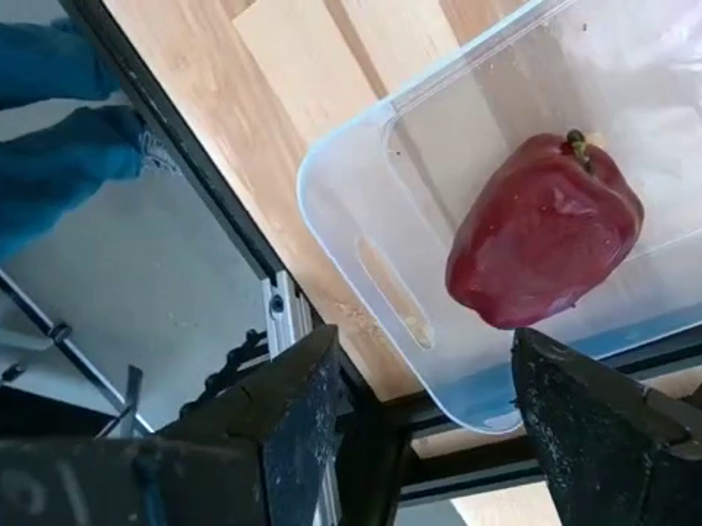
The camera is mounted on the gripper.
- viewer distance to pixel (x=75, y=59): 101.7 centimeters
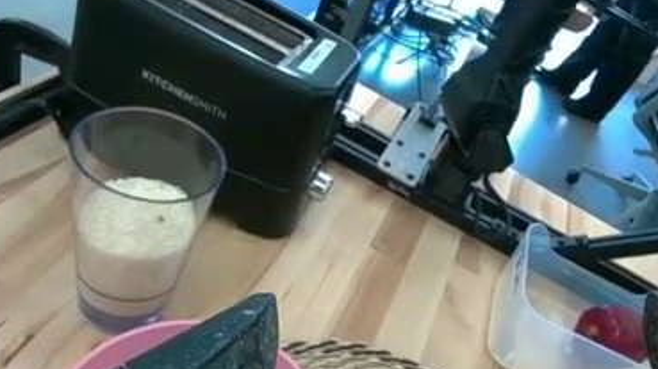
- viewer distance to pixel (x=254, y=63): 45.9 centimeters
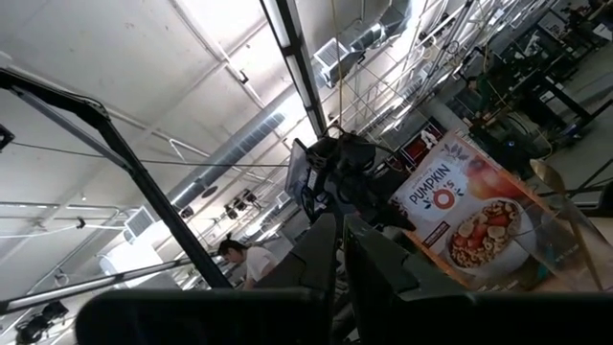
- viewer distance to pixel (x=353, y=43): 356.1 centimeters
